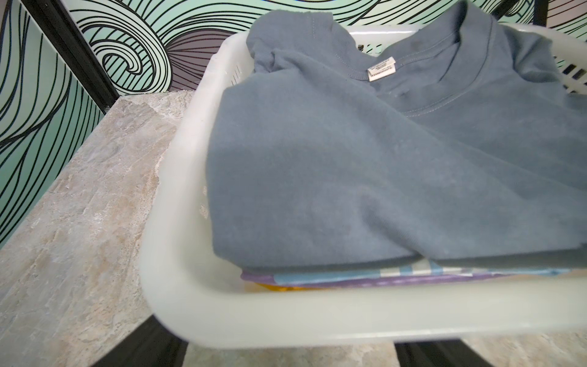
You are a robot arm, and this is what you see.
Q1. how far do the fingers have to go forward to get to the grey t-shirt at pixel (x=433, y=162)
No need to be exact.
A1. approximately 4 cm

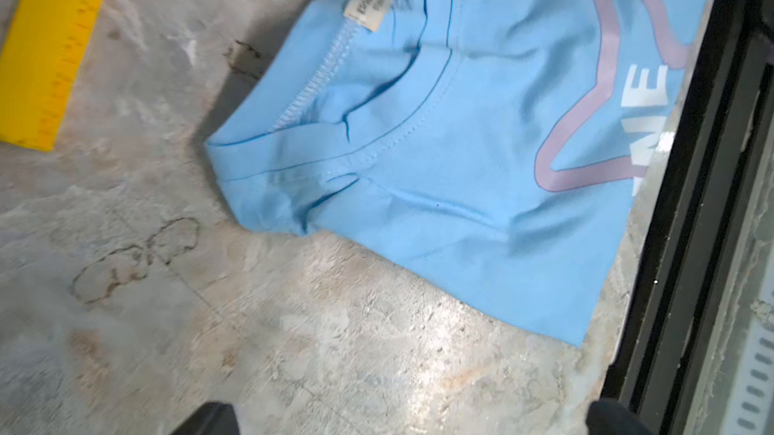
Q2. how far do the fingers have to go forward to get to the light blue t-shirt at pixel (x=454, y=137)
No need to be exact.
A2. approximately 15 cm

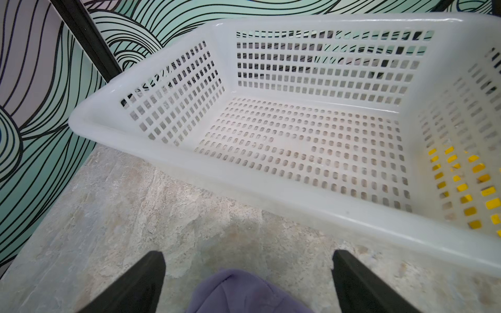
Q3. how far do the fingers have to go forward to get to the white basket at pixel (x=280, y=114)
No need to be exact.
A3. approximately 21 cm

